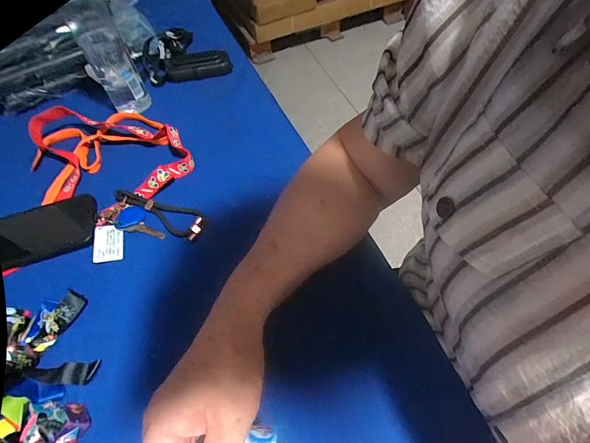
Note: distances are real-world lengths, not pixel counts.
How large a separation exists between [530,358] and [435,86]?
0.562 feet

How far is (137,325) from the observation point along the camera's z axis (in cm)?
34.1

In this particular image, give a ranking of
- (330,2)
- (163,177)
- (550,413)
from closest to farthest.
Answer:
(550,413) < (163,177) < (330,2)

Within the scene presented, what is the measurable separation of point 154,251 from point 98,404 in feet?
0.510

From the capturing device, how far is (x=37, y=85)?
21.60 inches

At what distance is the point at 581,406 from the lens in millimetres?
141

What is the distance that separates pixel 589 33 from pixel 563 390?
6.29 inches

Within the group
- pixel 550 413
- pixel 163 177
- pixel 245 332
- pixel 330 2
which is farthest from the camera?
pixel 330 2

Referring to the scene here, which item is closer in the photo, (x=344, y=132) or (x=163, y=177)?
(x=344, y=132)

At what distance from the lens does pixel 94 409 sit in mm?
294

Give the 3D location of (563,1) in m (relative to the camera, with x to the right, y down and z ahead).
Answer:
(0.127, -0.104, 0.159)

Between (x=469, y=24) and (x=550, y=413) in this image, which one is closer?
(x=550, y=413)

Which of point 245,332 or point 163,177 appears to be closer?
point 245,332

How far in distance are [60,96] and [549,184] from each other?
68.4cm

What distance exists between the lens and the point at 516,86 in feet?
0.586

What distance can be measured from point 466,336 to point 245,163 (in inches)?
16.84

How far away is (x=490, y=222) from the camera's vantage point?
17.8 centimetres

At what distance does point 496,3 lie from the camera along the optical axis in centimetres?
18.6

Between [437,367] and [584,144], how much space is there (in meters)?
0.224

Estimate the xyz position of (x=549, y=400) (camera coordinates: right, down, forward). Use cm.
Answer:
(11.5, 8.1, 15.2)

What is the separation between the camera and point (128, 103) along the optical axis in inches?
20.70

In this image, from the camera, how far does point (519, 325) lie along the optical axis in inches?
6.59

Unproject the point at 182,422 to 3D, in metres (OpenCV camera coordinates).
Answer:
(-0.068, 0.122, 0.204)
